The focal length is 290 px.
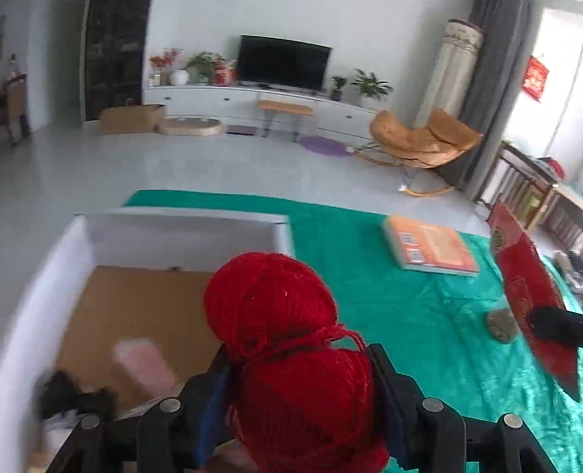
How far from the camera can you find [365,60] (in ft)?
7.690

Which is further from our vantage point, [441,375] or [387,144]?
[387,144]

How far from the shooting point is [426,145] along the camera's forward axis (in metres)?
1.781

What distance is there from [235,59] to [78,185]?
1792 millimetres

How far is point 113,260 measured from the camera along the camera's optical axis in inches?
14.53

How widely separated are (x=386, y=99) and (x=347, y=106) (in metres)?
0.449

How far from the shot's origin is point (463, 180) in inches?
92.60

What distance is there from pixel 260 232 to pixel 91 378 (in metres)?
0.284

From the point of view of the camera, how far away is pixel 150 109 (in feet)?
7.100

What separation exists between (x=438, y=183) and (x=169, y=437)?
278.8 centimetres

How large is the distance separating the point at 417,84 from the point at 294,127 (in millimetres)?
1375

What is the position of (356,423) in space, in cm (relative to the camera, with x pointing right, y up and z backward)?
(2.1, -6.0, -7.6)

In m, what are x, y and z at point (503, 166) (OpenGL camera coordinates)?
(1.863, 0.704, -1.989)

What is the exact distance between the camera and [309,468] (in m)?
0.075

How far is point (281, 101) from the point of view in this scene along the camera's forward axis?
8.060 ft

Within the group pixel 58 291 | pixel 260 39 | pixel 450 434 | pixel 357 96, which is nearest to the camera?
pixel 450 434

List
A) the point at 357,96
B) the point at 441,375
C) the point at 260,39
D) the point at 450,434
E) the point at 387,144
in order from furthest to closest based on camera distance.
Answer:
the point at 357,96 → the point at 260,39 → the point at 387,144 → the point at 441,375 → the point at 450,434

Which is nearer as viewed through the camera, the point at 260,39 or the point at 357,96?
the point at 260,39

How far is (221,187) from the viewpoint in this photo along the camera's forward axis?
5.509 ft

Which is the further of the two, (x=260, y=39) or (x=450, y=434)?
(x=260, y=39)

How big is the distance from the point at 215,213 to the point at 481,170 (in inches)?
104.73

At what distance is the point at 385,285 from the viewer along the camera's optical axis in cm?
45.3

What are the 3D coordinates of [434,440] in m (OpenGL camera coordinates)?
(0.037, -0.051, -0.053)
